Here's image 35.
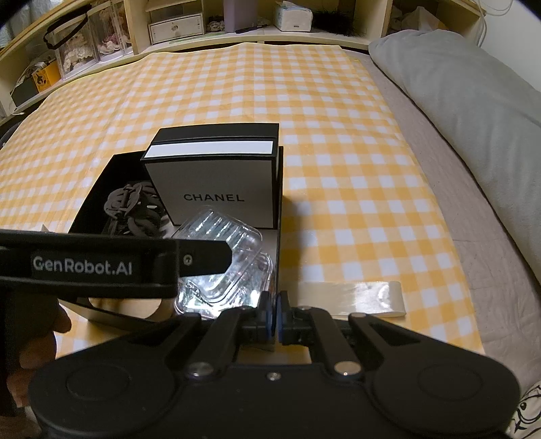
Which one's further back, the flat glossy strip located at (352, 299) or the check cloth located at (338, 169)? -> check cloth
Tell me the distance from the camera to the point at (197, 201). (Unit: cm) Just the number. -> 22.7
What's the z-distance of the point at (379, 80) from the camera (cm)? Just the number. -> 46.1
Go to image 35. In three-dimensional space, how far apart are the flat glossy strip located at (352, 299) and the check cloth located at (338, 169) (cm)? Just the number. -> 17.1
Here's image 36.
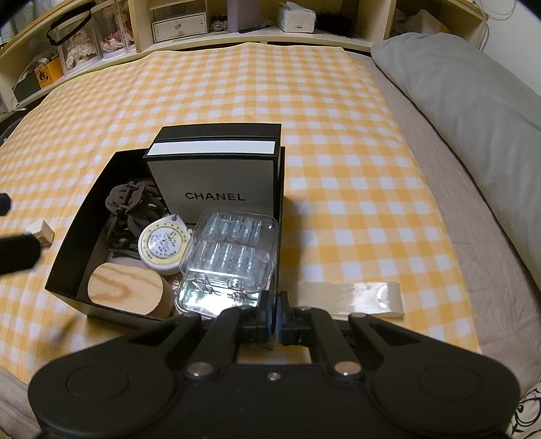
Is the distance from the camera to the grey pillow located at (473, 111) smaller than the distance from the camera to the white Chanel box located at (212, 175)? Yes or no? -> No.
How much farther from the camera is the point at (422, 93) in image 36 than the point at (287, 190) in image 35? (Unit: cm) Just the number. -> 9.1
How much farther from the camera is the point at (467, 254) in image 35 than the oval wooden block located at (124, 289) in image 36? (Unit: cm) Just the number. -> 5.8
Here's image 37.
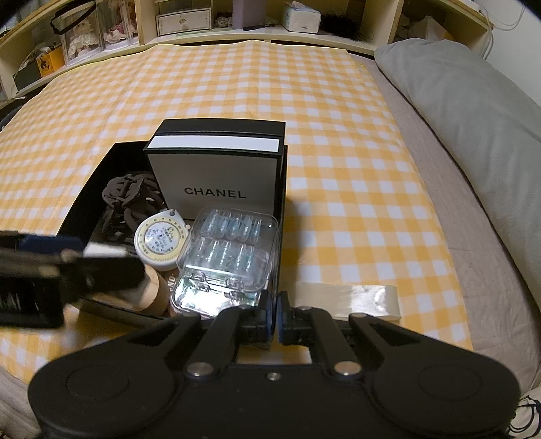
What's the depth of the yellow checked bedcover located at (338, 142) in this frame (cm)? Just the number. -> 34.1
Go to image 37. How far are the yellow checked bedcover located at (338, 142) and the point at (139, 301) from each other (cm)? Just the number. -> 32.1
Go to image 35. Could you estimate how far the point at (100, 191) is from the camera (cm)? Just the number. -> 22.0
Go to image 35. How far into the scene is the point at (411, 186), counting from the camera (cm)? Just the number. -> 29.7
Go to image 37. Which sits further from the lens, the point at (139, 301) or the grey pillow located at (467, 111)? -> grey pillow located at (467, 111)
